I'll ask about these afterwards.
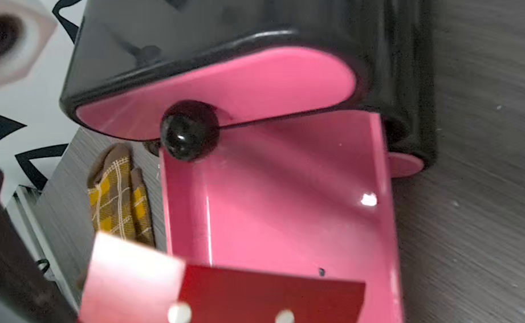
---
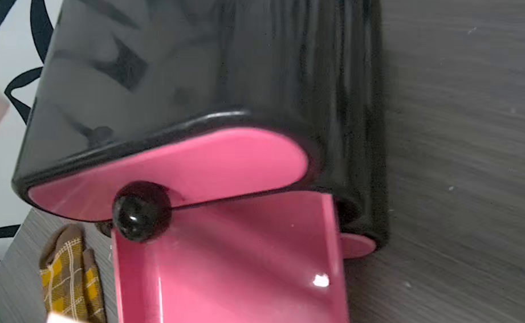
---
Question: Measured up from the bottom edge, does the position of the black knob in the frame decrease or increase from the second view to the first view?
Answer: increase

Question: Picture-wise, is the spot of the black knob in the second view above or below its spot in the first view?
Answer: below

